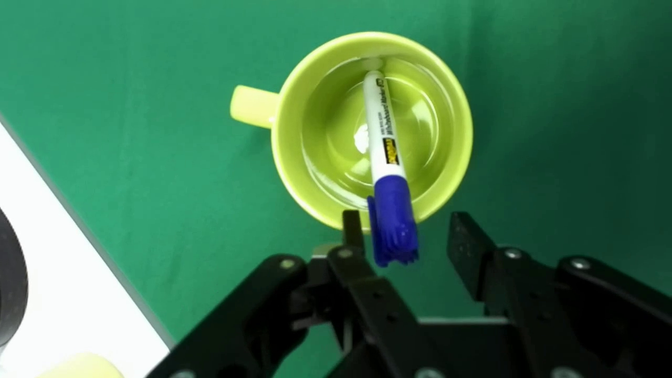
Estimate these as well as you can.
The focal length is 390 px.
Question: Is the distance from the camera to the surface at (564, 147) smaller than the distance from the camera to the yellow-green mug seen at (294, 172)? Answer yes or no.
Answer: No.

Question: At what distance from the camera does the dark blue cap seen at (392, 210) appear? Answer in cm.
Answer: I'd estimate 15.4 cm.

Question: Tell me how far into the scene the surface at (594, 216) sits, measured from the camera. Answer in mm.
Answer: About 241 mm.

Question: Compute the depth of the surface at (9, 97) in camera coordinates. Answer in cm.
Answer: Close to 30.3 cm.

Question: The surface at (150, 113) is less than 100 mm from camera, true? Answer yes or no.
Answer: No.

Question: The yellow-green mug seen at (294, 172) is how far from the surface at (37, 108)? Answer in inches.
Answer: Best guess: 9.8 in.

